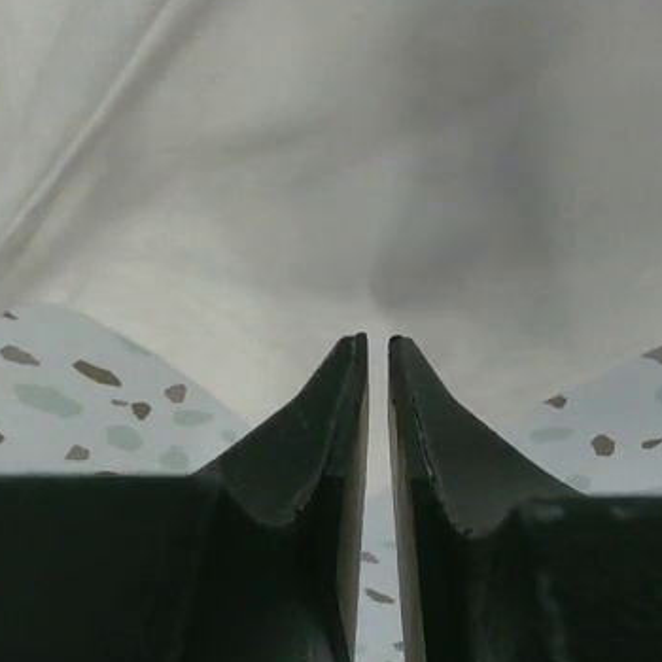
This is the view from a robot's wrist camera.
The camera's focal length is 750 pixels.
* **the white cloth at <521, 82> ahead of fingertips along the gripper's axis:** 2.1cm
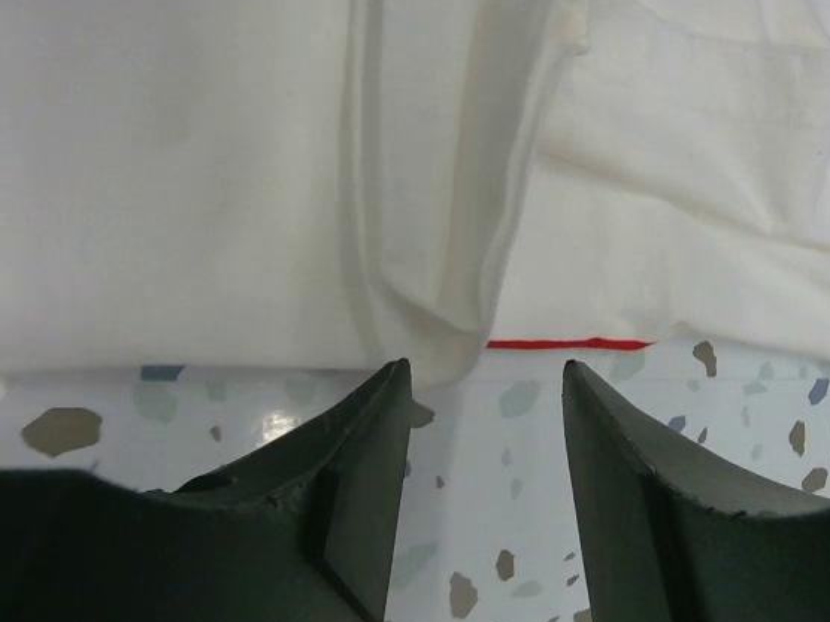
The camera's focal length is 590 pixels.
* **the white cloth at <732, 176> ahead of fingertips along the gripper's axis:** 11.9cm
